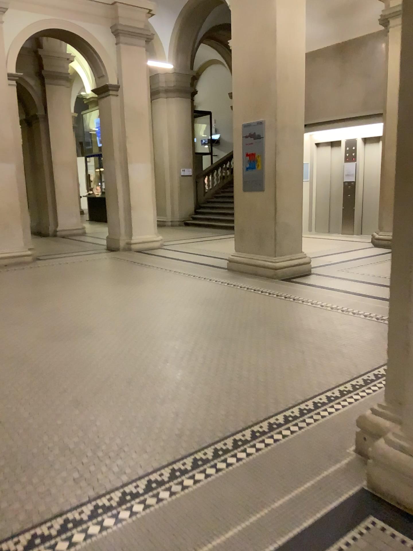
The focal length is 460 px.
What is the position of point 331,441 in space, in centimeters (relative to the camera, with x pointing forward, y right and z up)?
(226, 62, -85)

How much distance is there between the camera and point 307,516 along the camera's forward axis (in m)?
1.76

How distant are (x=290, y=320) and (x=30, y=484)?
275 centimetres

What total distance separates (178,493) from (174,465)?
0.19 meters

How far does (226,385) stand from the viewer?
293 cm

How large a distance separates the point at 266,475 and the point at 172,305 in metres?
2.94

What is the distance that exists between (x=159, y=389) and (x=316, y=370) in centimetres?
107

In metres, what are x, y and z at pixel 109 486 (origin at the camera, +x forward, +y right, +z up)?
(1.97, -0.41, -0.93)

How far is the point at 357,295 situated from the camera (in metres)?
4.96

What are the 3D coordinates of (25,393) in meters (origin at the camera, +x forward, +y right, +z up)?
(2.88, -1.13, -0.78)

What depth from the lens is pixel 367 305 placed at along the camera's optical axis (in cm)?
456

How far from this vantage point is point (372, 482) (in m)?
1.89

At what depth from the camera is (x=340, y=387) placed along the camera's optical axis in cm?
284

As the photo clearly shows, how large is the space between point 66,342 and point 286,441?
7.20 feet

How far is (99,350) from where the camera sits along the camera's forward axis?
3588 millimetres

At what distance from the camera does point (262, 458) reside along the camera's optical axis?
2143 mm

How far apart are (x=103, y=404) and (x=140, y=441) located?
48 centimetres

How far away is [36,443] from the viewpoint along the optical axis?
231 centimetres
